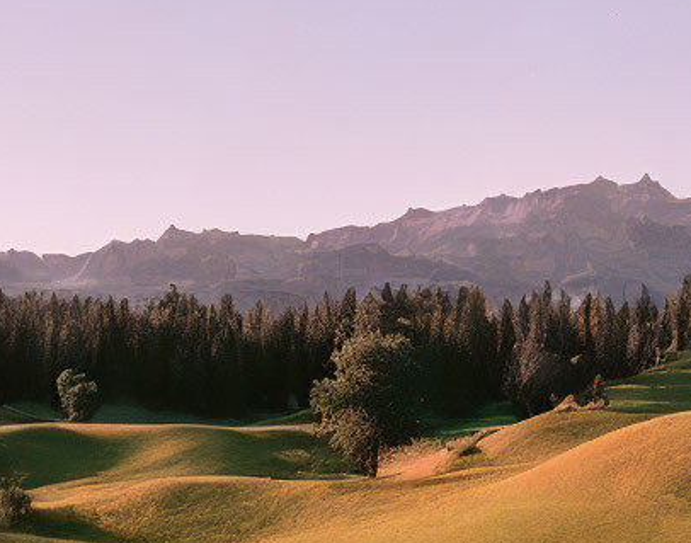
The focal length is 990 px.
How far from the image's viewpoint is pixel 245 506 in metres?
66.5

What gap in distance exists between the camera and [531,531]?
1515 inches

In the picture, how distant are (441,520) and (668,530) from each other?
11.8 meters

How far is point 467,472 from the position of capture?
220 feet

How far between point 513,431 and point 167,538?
2822 centimetres

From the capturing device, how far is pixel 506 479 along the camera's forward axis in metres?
54.6

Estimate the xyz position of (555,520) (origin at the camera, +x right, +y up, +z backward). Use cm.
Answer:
(842, -993, -3947)

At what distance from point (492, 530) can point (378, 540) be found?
628cm

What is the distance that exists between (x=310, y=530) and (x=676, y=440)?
2269 cm

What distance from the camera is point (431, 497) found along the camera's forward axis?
58.1 m

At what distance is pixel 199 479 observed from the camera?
74.1m

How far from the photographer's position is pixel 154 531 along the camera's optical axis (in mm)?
65488

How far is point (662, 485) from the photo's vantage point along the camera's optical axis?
40.7m

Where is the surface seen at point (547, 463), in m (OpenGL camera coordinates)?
(10.53, -10.02, -51.41)

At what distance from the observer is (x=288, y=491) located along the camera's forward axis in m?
68.4

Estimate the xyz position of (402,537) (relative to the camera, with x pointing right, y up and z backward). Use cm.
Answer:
(253, -1165, -4356)
